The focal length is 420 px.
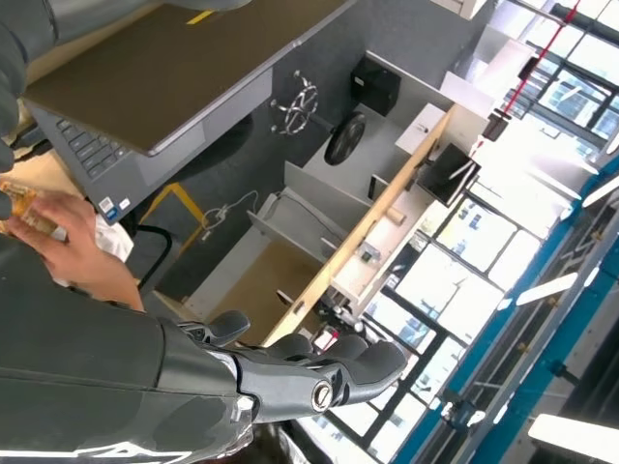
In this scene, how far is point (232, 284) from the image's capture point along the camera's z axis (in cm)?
311.5

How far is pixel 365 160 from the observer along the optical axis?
10.934ft

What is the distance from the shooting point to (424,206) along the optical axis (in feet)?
11.061

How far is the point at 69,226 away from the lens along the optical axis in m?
0.494

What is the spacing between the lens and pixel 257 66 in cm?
27.9

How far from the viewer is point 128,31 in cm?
42.1

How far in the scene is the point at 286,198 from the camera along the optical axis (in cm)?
348.1

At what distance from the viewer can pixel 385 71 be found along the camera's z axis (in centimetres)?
316.3
